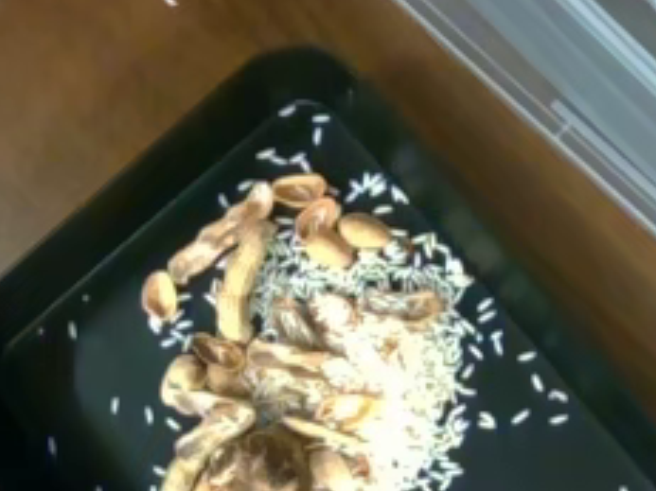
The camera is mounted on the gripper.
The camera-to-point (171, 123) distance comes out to 14 inches.
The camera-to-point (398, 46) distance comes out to 14 inches.
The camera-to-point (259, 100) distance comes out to 14 inches.
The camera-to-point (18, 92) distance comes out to 14 inches.
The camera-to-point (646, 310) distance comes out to 14 inches.
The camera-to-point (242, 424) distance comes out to 14 inches.
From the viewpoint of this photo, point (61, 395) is 14 inches away.
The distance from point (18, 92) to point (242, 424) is 6 inches.
